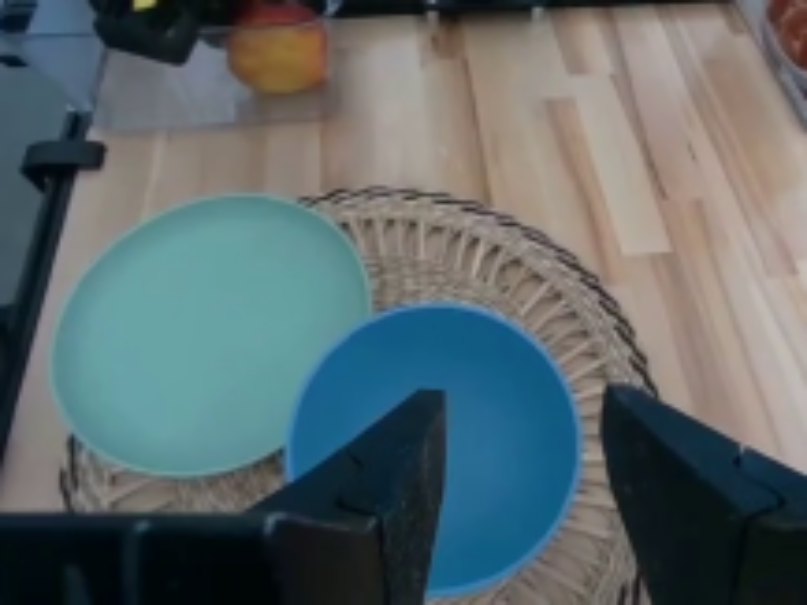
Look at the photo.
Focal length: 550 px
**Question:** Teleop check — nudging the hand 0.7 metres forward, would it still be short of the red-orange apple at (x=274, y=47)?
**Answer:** nope

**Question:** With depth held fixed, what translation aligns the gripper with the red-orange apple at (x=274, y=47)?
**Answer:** 0.176 metres to the left, 0.098 metres up

